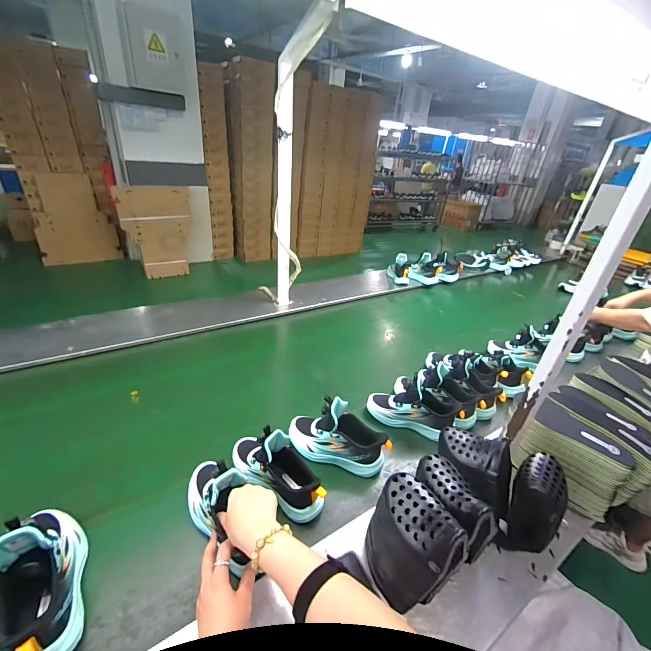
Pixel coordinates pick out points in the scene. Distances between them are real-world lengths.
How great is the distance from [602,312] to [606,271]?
895mm

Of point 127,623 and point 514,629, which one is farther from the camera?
point 514,629

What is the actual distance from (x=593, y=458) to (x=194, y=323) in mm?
1221

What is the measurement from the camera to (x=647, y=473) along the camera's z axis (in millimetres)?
575

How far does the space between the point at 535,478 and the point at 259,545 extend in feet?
1.449

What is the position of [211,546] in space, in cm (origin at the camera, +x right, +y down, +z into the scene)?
(-17.0, 33.1, 48.2)

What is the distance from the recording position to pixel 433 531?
41.2 cm

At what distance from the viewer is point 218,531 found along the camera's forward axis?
19.50 inches

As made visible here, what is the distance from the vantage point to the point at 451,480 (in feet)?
1.622

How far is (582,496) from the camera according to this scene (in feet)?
2.009

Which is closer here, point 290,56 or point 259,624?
point 259,624

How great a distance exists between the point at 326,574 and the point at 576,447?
529mm

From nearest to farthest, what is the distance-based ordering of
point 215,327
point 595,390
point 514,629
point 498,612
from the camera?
point 498,612, point 514,629, point 595,390, point 215,327

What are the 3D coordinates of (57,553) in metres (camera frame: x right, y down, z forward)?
(-0.362, 0.309, 0.436)

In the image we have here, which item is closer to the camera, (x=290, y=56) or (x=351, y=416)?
(x=351, y=416)

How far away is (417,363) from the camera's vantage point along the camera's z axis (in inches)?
43.82

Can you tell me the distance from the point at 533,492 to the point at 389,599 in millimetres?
274

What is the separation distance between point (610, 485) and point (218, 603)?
67.7cm

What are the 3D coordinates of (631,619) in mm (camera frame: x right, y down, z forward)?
(1148, 1101, 1207)

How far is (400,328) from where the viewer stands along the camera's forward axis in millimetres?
1333

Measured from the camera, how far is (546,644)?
2.227ft

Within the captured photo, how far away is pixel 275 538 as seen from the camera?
417 millimetres

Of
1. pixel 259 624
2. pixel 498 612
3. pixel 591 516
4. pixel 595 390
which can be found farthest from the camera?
pixel 595 390
